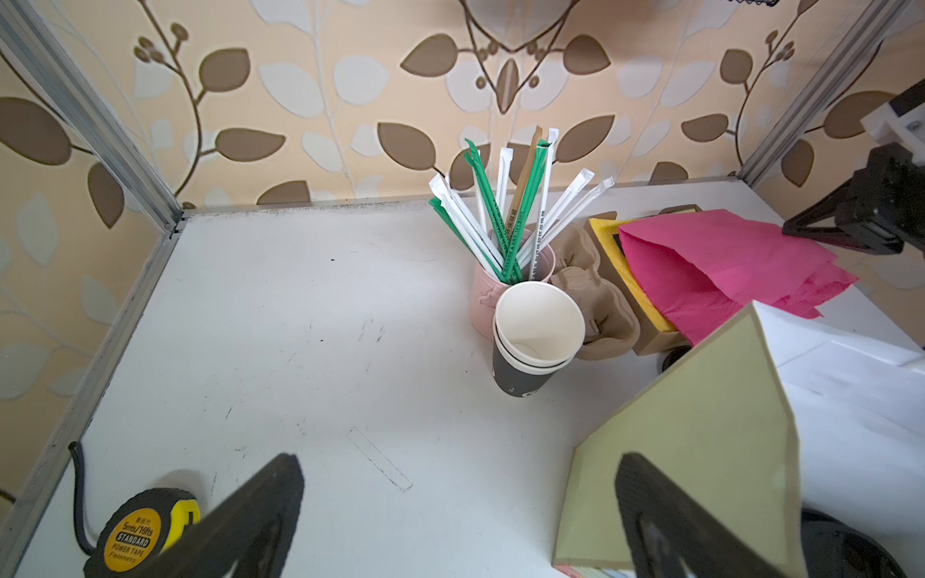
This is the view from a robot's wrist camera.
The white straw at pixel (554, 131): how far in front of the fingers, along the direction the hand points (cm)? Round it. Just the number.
31
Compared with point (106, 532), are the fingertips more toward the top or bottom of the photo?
top
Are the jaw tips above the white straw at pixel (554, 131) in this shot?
no
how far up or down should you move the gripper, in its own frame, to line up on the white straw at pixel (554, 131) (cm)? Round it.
8 up
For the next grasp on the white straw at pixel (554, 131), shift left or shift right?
right
